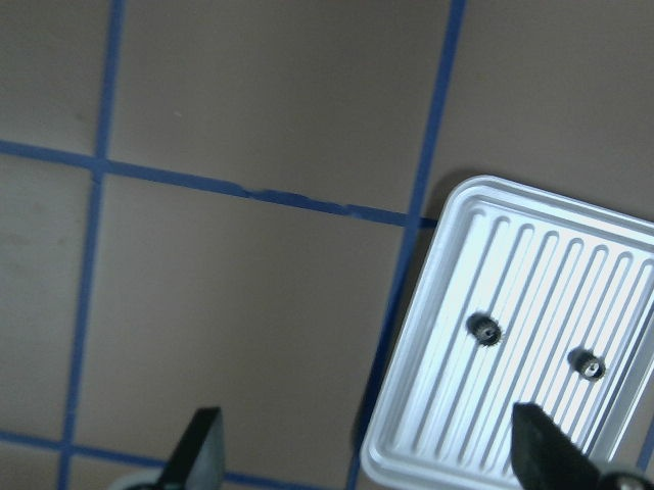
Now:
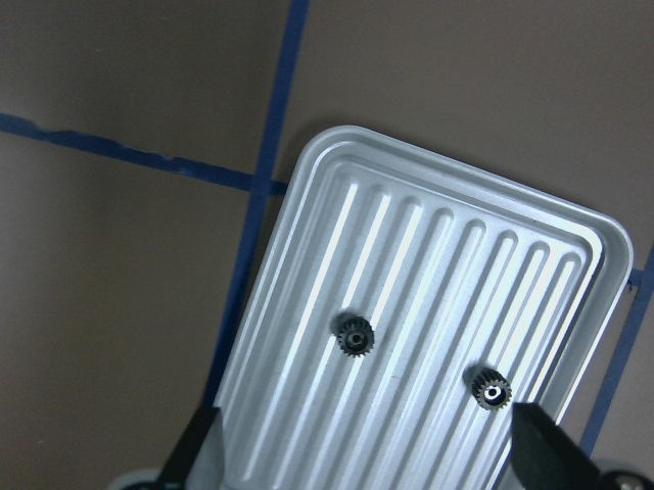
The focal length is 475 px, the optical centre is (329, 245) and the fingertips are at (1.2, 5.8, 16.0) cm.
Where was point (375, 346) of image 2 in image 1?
[501, 338]
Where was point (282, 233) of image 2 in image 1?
[431, 258]
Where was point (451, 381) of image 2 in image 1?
[558, 362]
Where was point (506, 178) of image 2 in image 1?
[599, 205]
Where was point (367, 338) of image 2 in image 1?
[496, 332]
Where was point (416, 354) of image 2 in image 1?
[531, 343]
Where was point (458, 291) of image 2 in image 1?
[563, 293]
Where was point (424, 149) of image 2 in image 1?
[540, 189]
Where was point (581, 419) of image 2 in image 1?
out of view
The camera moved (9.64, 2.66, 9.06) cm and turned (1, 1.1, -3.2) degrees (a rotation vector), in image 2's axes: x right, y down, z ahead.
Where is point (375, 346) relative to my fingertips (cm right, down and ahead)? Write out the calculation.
Same point in image 1: (501, 338)
Lens distortion: small
Without the rotation = (501, 338) rotated by (-1, -1.1, 3.2) degrees = (486, 355)
Disparity in x = 486 - 375 = 111 px
Pixels from centre = 486 - 329 = 157 px
Depth = (focal length × move right - pixels from centre × move ahead) / disparity = (475 × 9.64 - 157 × 9.06) / 111 = (4579 - 1422.42) / 111 = 3156.58 / 111 = 28.4 cm
Right of the camera = (x - centre x) × depth / focal length = (375 - 329) × 28.4 / 475 = 2.8 cm
Down from the camera = (y - centre y) × depth / focal length = (346 - 245) × 28.4 / 475 = 6.0 cm
Offset = (right, down, depth) - fingertips = (2.8, 6.0, 28.4) - (1.2, 5.8, 16.0) = (1.6, 0.2, 12.4) cm
Would closing now pinch that exact spot? no
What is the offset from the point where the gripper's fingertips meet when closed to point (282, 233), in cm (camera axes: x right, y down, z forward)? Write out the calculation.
Same point in image 1: (431, 258)
Lens distortion: small
Without the rotation = (431, 258) rotated by (-1, -1.1, 3.2) degrees = (420, 272)
Disparity in x = 420 - 282 = 138 px
Pixels from centre = 420 - 329 = 91 px
Depth = (focal length × move right - pixels from centre × move ahead) / disparity = (475 × 9.64 - 91 × 9.06) / 138 = (4579 - 824.46) / 138 = 3754.54 / 138 = 27.2 cm
Right of the camera = (x - centre x) × depth / focal length = (282 - 329) × 27.2 / 475 = -2.7 cm
Down from the camera = (y - centre y) × depth / focal length = (233 - 245) × 27.2 / 475 = -0.7 cm
Offset = (right, down, depth) - fingertips = (-2.7, -0.7, 27.2) - (1.2, 5.8, 16.0) = (-3.9, -6.5, 11.2) cm
Would closing now pinch that exact spot? no
